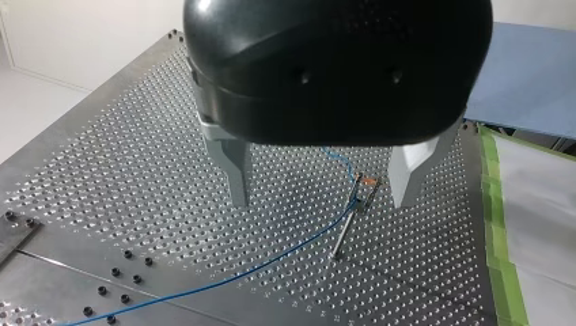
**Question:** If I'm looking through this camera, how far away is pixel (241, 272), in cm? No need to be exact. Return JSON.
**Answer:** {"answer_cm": 58}

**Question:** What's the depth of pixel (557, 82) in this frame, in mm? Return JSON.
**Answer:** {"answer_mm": 1083}

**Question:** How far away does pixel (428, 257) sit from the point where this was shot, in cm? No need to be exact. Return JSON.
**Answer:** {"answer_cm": 68}

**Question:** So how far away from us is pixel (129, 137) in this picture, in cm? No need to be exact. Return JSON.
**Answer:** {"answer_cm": 74}

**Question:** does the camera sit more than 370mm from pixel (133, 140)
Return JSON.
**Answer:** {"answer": true}

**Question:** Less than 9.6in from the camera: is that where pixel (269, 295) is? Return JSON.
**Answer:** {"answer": false}

